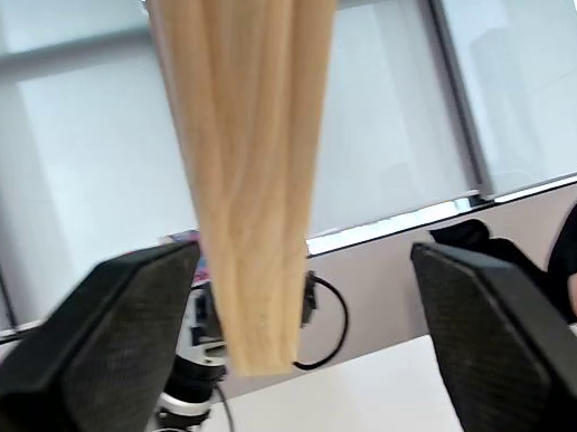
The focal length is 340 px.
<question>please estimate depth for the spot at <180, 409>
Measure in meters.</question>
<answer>Close to 0.313 m.</answer>
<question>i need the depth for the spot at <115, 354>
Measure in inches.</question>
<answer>Maybe 2.3 in.</answer>
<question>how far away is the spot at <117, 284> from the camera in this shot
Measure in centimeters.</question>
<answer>It's about 6.4 cm away.</answer>
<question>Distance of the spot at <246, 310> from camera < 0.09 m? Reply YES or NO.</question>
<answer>NO</answer>
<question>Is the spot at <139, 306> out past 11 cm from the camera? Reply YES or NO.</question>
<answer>NO</answer>
